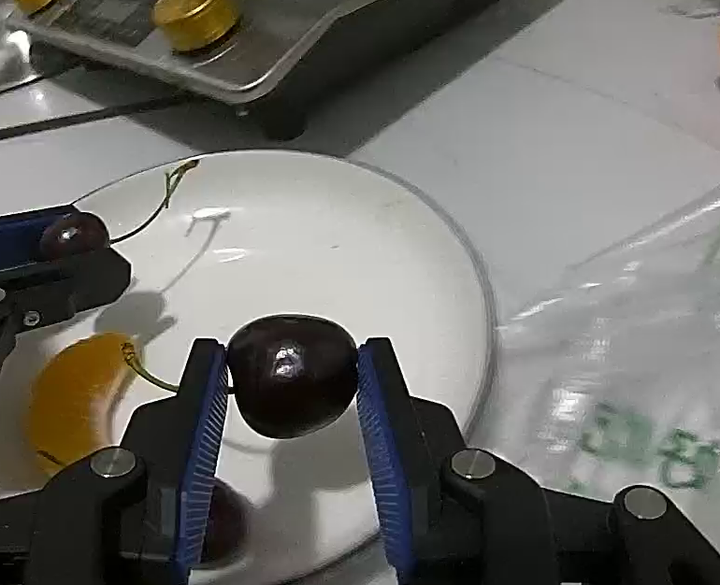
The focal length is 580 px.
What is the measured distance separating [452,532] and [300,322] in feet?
0.198

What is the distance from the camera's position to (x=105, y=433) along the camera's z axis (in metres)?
0.165

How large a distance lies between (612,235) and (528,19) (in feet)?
0.867

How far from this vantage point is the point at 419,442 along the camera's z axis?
89mm

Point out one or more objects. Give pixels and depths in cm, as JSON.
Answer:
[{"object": "orange segment", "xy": [74, 395], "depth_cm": 16.5}]

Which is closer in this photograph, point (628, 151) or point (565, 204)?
point (565, 204)

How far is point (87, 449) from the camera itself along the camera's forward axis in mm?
156

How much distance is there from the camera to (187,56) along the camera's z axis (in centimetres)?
24.2

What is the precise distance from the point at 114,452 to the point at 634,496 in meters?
0.077

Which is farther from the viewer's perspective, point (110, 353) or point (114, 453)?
point (110, 353)

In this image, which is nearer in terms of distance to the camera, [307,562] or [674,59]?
[307,562]

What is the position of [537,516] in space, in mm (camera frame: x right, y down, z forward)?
(24, 31, 72)

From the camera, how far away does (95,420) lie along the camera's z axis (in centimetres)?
16.5

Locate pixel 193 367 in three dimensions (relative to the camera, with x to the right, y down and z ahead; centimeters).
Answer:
(-3.2, 1.5, 10.9)

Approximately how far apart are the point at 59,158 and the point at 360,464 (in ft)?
0.897

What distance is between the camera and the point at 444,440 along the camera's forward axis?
0.092 meters

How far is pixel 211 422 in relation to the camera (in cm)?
9.9

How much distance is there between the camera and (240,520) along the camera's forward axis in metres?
0.137
